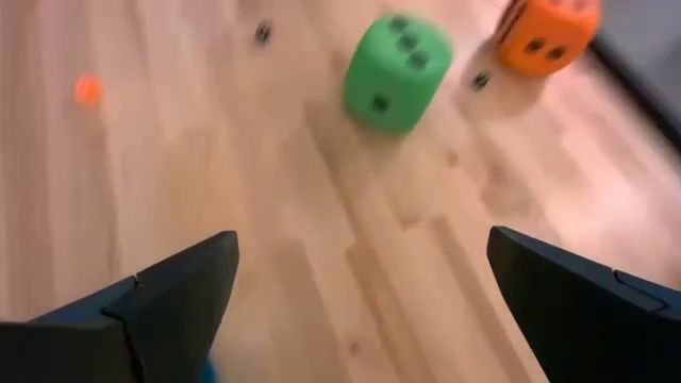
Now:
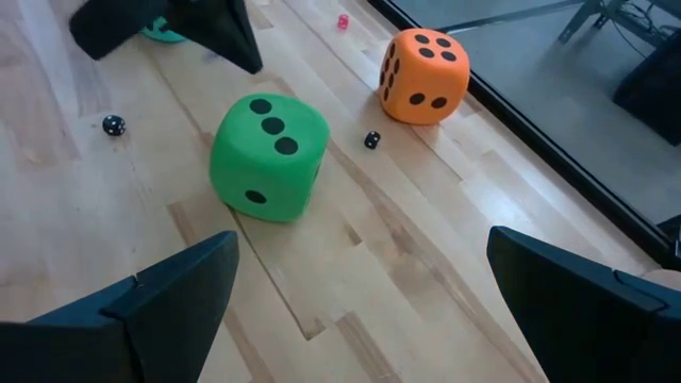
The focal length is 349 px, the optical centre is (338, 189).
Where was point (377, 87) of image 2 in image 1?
[494, 31]
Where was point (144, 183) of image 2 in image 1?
[284, 83]
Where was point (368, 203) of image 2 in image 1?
[469, 134]
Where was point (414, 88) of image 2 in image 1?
[535, 33]
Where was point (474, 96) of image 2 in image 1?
[594, 53]
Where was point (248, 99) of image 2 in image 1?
[389, 18]
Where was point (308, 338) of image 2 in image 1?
[404, 230]
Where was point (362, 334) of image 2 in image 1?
[448, 236]
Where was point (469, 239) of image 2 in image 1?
[558, 184]
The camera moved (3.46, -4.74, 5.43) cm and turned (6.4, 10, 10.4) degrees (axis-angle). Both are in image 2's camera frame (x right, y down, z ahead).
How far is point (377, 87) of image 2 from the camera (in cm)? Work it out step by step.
In image 1: (494, 31)
Lens distortion: small
Corrected for the turn = (494, 31) rotated by (-6.4, -10, -10.4) degrees = (397, 65)
Disparity in y = 65 − 87 = -22 px
Pixels from centre = 65 − 189 = -124 px
Depth = (focal length × move down − pixels from centre × move ahead) / disparity = (349 × (-4.74) − (-124) × 5.43) / (-22) = (-1654.26 − (-673.32)) / (-22) = -980.94 / (-22) = 44.6 cm
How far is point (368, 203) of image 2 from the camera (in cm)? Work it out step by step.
In image 1: (469, 134)
Lens distortion: small
Corrected for the turn = (469, 134) rotated by (-6.4, -10, -10.4) degrees = (394, 159)
Disparity in y = 159 − 203 = -44 px
Pixels from centre = 159 − 189 = -30 px
Depth = (focal length × move down − pixels from centre × move ahead) / disparity = (349 × (-4.74) − (-30) × 5.43) / (-44) = (-1654.26 − (-162.9)) / (-44) = -1491.36 / (-44) = 33.9 cm
